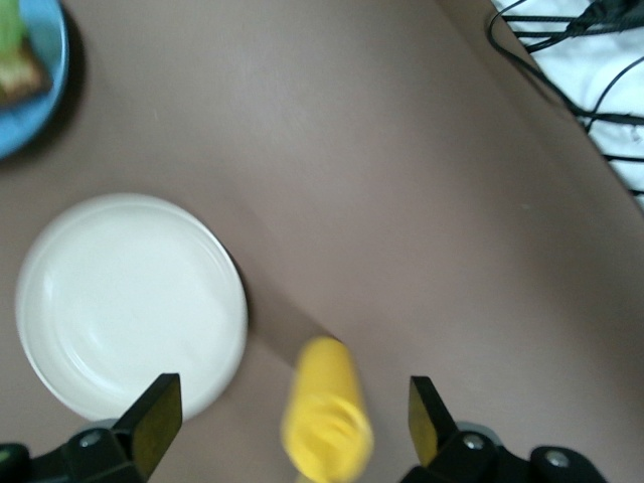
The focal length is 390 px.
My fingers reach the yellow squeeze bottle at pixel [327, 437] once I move thirteen millimetres to the right, fifty-nine millimetres down and fifty-four millimetres forward.
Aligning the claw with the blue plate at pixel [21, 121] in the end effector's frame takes two hundred fifty-four millimetres to the left and one hundred forty-six millimetres up.
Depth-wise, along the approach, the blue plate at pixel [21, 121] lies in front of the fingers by one hundred ninety-six millimetres.
